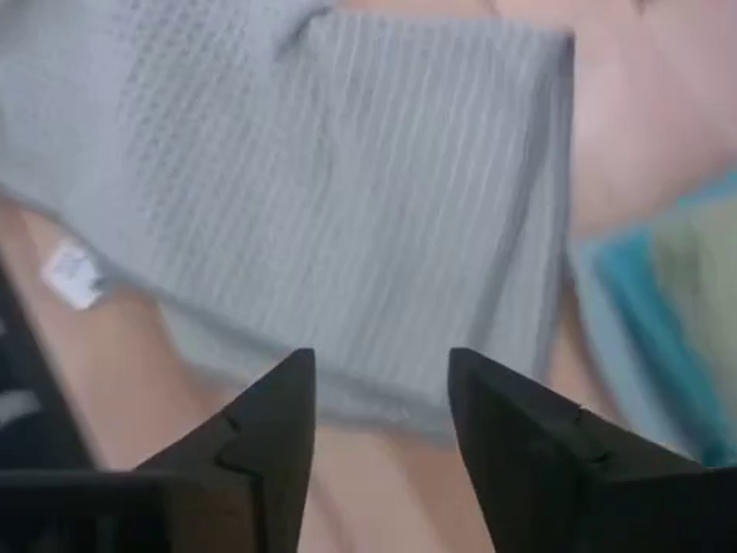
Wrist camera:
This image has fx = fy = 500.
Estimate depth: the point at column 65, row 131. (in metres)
0.247
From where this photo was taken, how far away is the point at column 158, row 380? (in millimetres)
238
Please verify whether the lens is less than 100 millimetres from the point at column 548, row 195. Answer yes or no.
No
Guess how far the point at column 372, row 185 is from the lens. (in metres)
0.220
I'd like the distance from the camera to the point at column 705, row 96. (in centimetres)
19.9
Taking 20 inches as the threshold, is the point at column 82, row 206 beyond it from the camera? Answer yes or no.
No
